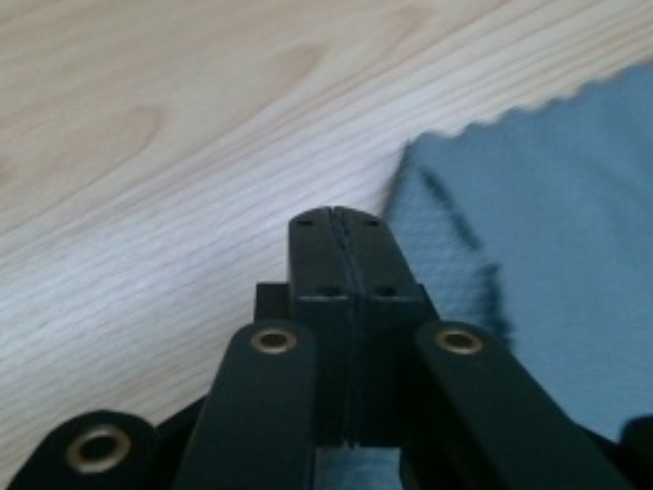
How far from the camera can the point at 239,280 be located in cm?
13.1

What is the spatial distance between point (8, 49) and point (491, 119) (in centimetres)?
13.9

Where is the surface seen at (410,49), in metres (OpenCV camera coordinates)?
(0.025, -0.058, 0.163)

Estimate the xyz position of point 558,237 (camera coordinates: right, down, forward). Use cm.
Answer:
(6.0, -0.2, 14.6)

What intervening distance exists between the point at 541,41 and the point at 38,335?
163 mm

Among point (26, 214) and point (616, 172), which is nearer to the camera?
point (26, 214)

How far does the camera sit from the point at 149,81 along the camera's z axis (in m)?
0.148

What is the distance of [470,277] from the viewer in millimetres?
139

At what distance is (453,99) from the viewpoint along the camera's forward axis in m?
0.158

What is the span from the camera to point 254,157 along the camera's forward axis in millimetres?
143

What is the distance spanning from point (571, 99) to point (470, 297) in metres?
0.071

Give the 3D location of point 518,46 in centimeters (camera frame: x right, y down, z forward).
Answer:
(5.8, -6.0, 16.8)

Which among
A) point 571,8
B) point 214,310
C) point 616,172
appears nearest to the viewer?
point 214,310

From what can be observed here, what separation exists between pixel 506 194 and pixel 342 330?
86 mm

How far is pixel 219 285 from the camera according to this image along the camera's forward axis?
5.12 inches

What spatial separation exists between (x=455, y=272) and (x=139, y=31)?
4.41 inches

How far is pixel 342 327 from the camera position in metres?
0.080

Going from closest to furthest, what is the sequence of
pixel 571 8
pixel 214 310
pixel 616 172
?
1. pixel 214 310
2. pixel 616 172
3. pixel 571 8

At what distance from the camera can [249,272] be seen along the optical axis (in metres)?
0.132

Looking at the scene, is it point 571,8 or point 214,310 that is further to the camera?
point 571,8

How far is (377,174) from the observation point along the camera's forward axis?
0.479 feet

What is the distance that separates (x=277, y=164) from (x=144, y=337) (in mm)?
55
